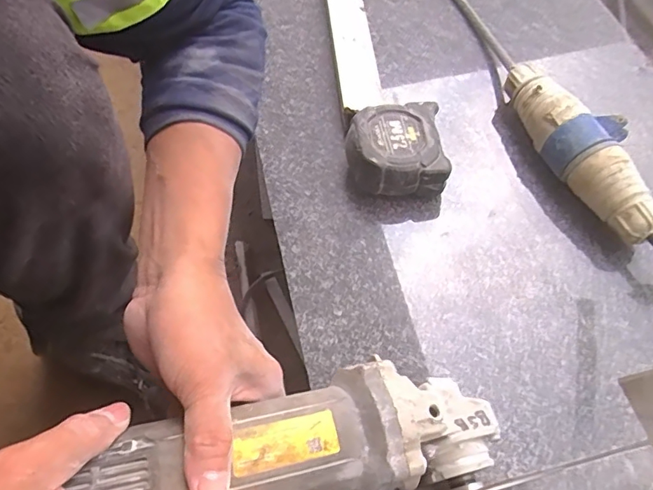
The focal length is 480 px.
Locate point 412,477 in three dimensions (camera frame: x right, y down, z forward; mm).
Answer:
(46, 123, 253)

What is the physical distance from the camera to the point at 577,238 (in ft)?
1.386

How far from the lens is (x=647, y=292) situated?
397 millimetres

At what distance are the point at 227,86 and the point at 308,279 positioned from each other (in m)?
0.156

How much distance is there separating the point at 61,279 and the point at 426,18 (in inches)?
18.73

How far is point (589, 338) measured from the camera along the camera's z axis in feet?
1.165

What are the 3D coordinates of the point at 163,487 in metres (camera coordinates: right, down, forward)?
(-0.079, 0.117, 0.232)

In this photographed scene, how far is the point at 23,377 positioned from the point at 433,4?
0.677 meters

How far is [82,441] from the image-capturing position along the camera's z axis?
22.6 centimetres

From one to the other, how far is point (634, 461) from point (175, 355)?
0.297 metres

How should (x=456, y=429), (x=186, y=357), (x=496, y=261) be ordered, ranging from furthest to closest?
(x=496, y=261), (x=456, y=429), (x=186, y=357)

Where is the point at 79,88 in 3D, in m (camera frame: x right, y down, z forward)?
(-0.108, -0.068, 0.211)

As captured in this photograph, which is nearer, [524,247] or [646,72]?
[524,247]

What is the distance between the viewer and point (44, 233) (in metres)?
0.247

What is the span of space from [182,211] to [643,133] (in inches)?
17.84

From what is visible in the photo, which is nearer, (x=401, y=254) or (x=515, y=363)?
(x=515, y=363)

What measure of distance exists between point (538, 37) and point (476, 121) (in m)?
0.183

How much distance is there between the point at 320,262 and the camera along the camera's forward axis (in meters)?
0.394

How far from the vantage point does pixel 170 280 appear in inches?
10.25

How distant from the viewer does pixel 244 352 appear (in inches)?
10.55

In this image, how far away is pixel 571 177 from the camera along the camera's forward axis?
414 mm

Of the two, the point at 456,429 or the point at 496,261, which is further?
the point at 496,261

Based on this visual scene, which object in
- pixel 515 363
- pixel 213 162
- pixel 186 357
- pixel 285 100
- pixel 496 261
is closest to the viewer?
pixel 186 357
